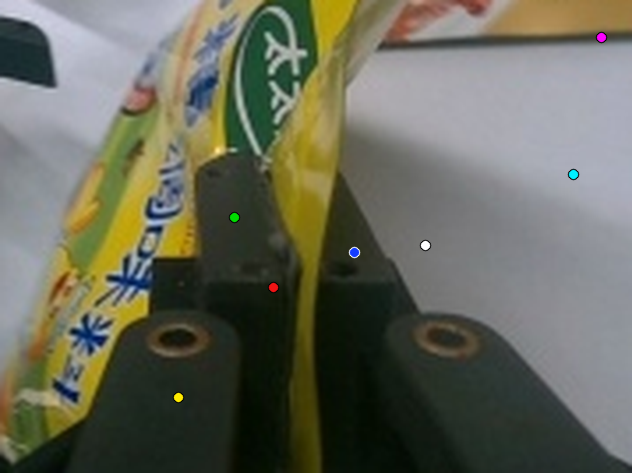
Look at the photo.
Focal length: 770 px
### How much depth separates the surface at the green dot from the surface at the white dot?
About 4.4 inches

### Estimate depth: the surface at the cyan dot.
About 7.7 inches

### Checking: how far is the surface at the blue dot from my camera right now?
About 3.4 inches

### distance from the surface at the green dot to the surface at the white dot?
About 4.6 inches

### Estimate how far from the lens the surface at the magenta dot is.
About 8.3 inches

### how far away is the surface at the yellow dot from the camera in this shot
About 2.5 inches

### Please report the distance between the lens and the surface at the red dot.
About 3.1 inches

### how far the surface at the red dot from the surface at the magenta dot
About 6.4 inches

